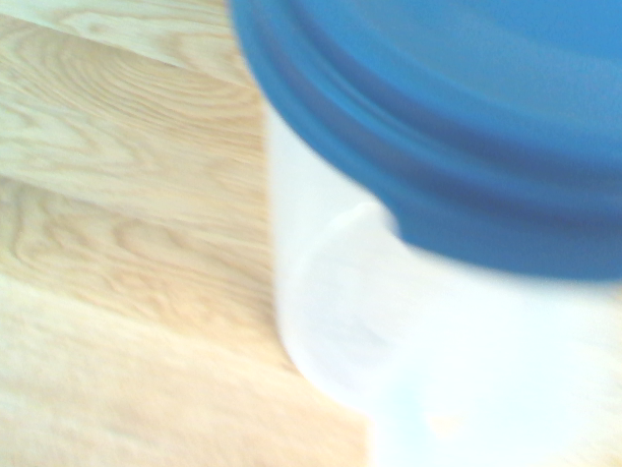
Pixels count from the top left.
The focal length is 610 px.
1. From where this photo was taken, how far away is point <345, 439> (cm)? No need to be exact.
Around 26 centimetres
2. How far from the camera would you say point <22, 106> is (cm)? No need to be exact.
Around 33 centimetres
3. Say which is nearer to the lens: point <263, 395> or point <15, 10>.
Point <263, 395>
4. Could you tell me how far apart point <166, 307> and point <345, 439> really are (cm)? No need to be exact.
Around 10 centimetres
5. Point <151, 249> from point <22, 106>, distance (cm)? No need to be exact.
Around 11 centimetres
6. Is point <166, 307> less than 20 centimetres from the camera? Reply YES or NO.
NO
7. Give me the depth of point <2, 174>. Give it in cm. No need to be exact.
Around 31 centimetres
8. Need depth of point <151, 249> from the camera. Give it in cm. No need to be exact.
Around 30 centimetres
